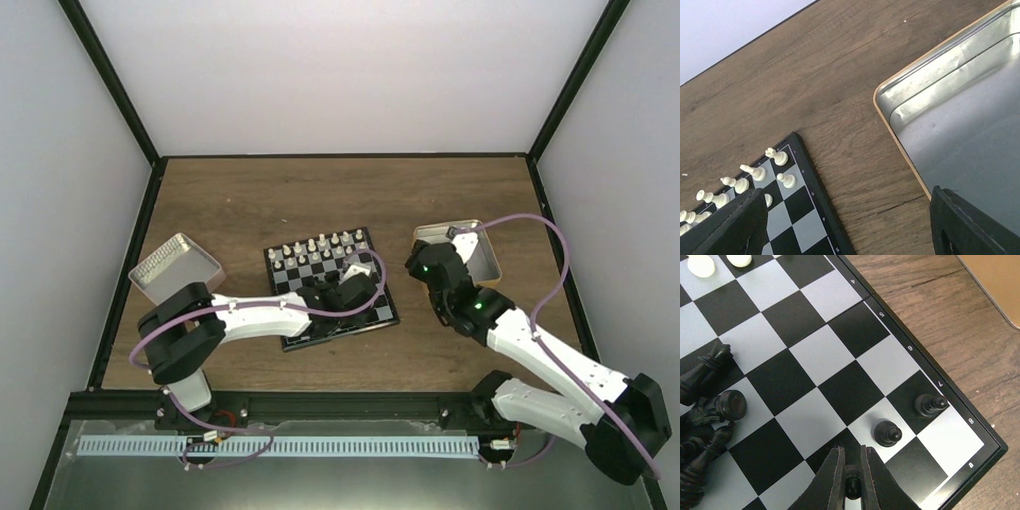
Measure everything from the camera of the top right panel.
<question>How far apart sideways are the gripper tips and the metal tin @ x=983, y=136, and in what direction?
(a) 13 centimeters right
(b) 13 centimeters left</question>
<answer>a</answer>
